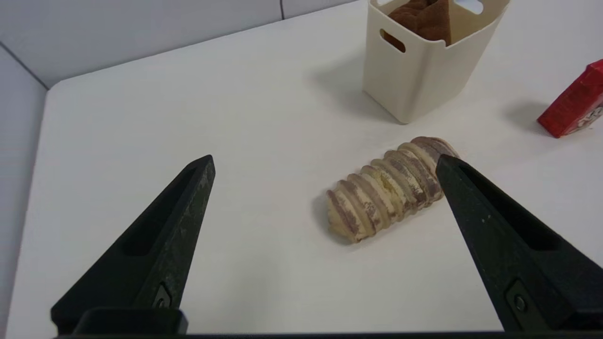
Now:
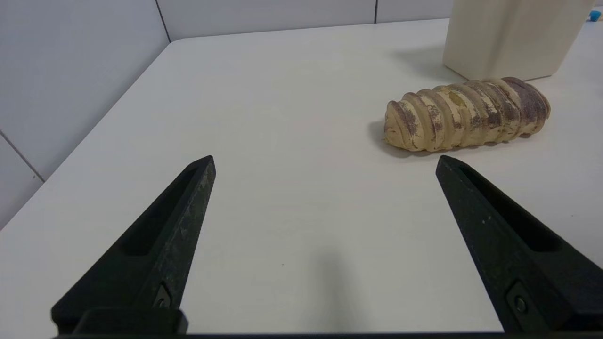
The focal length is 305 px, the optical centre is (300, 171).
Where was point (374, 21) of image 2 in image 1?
[282, 17]
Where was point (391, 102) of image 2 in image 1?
[329, 194]
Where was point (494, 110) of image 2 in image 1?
[420, 190]
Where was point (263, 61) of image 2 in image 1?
[177, 112]
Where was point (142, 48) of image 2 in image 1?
[19, 124]
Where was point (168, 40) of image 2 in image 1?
[45, 88]
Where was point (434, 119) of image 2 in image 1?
[372, 217]
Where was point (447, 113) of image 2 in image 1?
[382, 207]
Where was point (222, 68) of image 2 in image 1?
[133, 134]
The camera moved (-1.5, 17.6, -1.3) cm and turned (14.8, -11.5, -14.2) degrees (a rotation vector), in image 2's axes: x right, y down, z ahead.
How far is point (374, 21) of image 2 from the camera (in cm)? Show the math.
Same point in image 1: (282, 17)
Lens distortion: small
Without the rotation = (282, 17) rotated by (-14.8, 11.5, 14.2) degrees = (369, 111)
Disparity in y = 111 - 21 = 90 px
Pixels from centre = 111 - 171 = -60 px
Depth = (focal length · move down - pixels from centre · move ahead) / disparity = (305 · 17.6 - (-60) · (-1.3)) / 90 = (5368 - 78) / 90 = 5290 / 90 = 58.8 cm
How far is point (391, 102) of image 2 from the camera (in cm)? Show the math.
Same point in image 1: (329, 194)
Lens distortion: small
Without the rotation = (329, 194) rotated by (-14.8, 11.5, 14.2) degrees = (378, 294)
Disparity in y = 294 - 102 = 192 px
Pixels from centre = 294 - 171 = 123 px
Depth = (focal length · move down - pixels from centre · move ahead) / disparity = (305 · 17.6 - 123 · (-1.3)) / 192 = (5368 - (-159.9)) / 192 = 5527.9 / 192 = 28.8 cm
